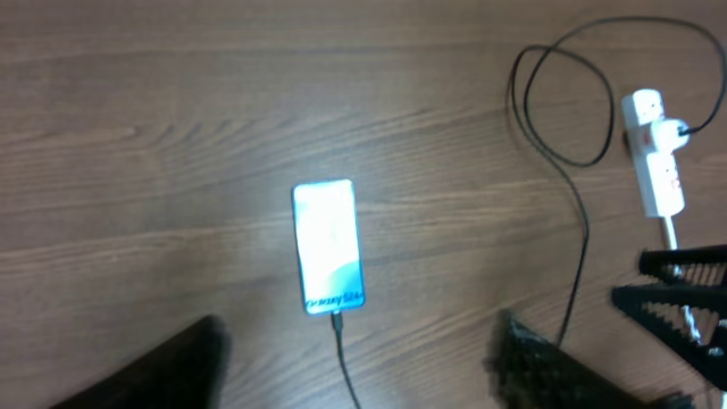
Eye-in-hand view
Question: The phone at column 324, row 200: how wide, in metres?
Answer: Around 0.074 m across.

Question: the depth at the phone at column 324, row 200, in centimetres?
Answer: Depth: 45.7 cm.

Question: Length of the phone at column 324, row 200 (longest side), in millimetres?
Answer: That's around 157 mm.

